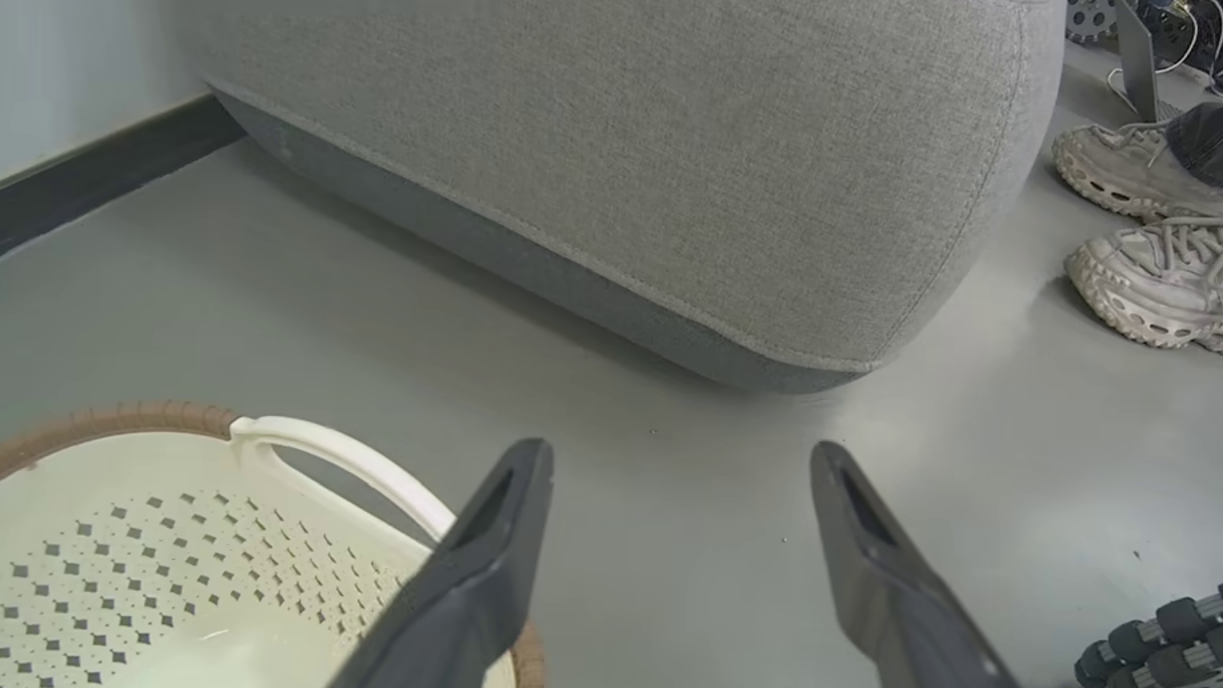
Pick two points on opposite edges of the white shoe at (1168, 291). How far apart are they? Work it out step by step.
True size: about 14.0 cm
Opposite edges: (1151, 224), (1182, 345)
Size in the image = sqrt((1182 - 1151)^2 + (345 - 224)^2) = 125 px
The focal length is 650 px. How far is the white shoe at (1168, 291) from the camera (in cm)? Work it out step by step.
Depth = focal length * true size / size in the image = 650 * 14.0 / 125 = 72.8 cm
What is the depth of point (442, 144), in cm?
39.2
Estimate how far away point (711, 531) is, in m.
0.45
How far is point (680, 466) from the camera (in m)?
0.48
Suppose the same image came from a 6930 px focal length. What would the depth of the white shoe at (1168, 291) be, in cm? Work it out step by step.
Depth = focal length * true size / size in the image = 6930 * 14.0 / 125 = 776.2 cm
